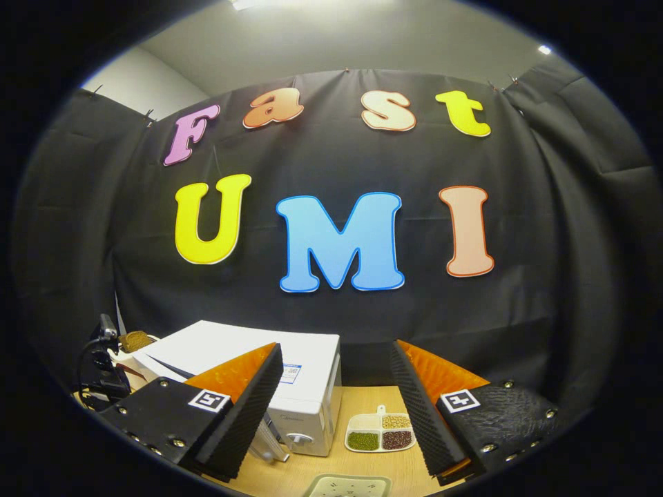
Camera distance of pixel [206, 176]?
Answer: 629 millimeters
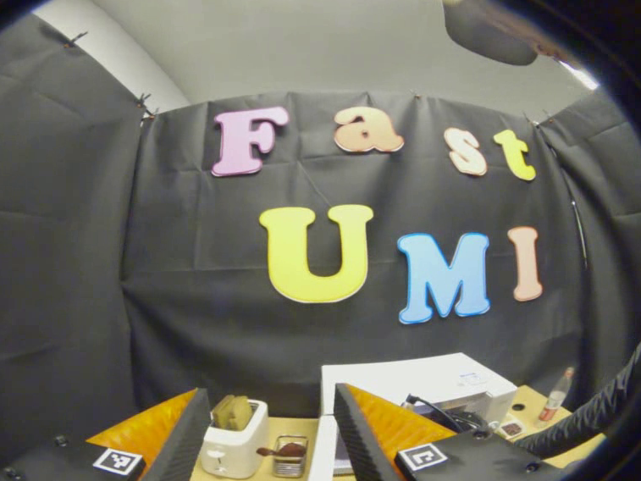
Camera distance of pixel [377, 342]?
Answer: 767 millimeters
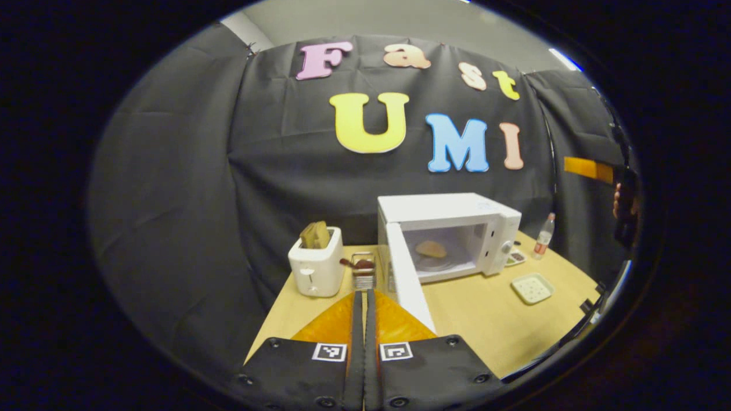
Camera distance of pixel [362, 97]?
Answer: 690 millimeters
